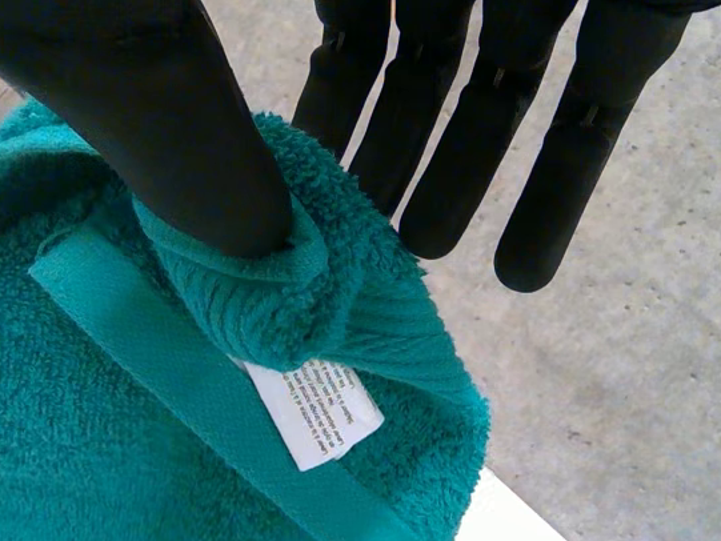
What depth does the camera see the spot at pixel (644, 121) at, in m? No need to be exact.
0.49 metres.
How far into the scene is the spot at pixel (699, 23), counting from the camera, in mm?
456 millimetres.
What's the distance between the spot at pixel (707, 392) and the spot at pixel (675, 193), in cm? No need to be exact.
21 centimetres.
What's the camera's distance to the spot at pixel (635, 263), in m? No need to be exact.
0.53 metres.
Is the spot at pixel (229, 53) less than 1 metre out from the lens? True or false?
True.
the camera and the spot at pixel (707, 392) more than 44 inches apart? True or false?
False.
